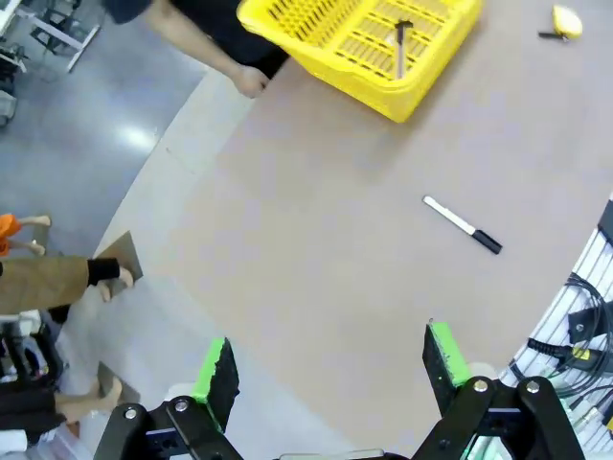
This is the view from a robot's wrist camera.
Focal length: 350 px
**Question:** Determine whether the spot at (38, 413) is positioned at a distance of less than 300 centimeters from the camera. Write 1 for yes and 0 for no.
**Answer:** 1

**Question:** Work out how far the spot at (72, 242) is from the camera's viewpoint.
**Answer:** about 201.4 centimeters

**Question:** Can you tell how far the spot at (427, 142) is from the camera?
**Answer:** about 49.6 centimeters

